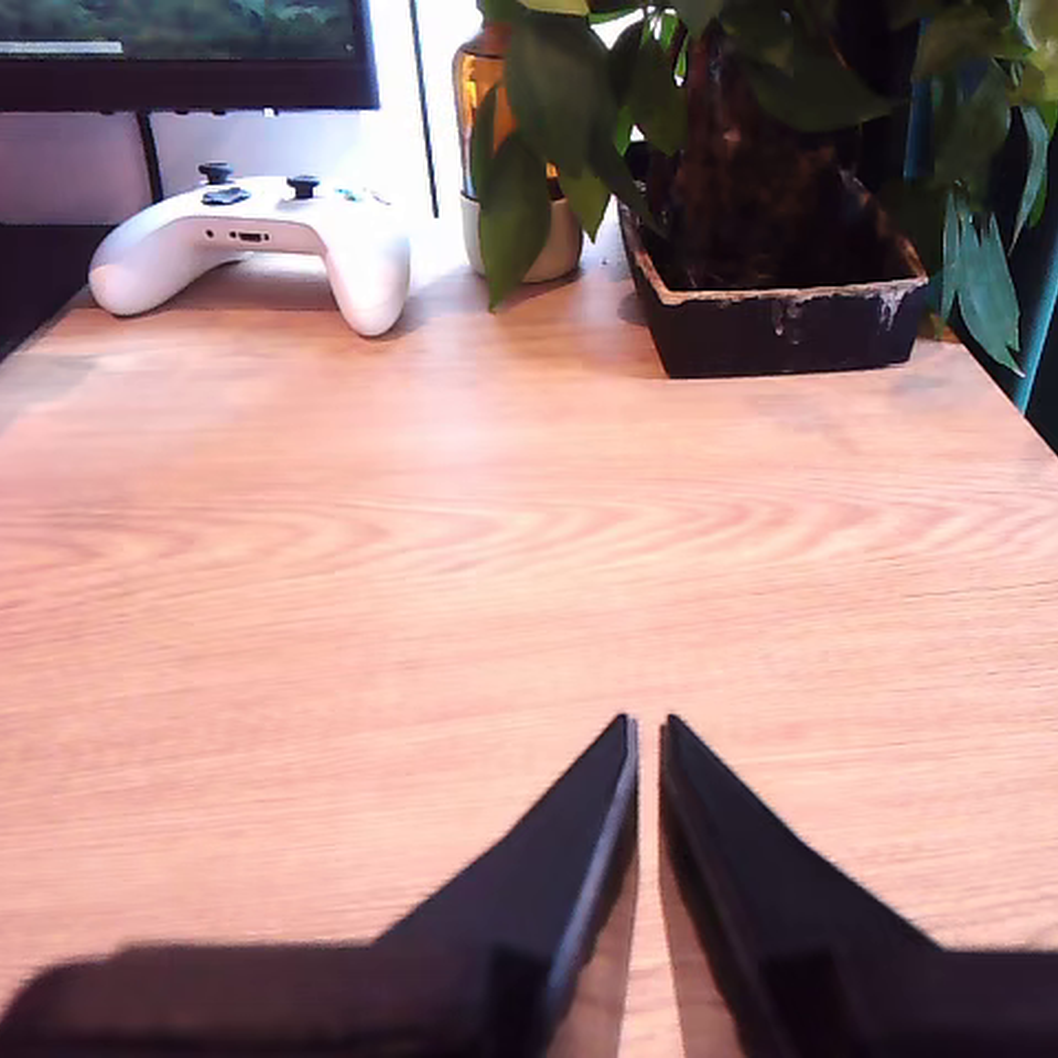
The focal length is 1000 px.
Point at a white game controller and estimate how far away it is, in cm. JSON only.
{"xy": [164, 247], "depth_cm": 50.3}
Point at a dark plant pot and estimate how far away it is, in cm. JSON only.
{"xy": [816, 329], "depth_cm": 44.3}
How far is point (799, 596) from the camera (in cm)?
33.3
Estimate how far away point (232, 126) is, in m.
0.565
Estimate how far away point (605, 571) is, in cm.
34.2
